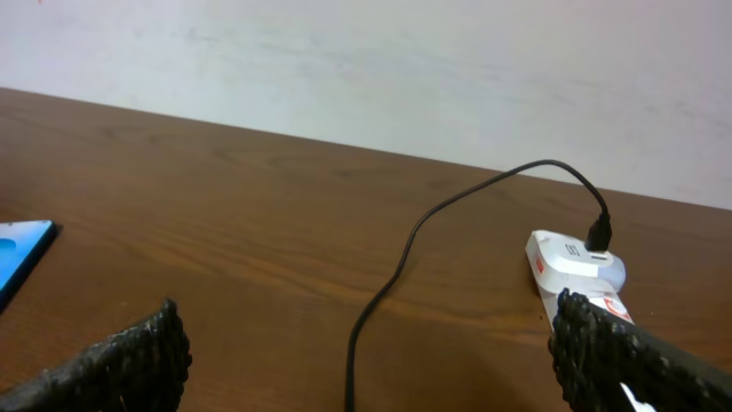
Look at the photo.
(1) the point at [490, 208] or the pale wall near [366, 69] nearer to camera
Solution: The point at [490, 208]
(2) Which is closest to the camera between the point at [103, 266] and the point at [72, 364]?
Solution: The point at [72, 364]
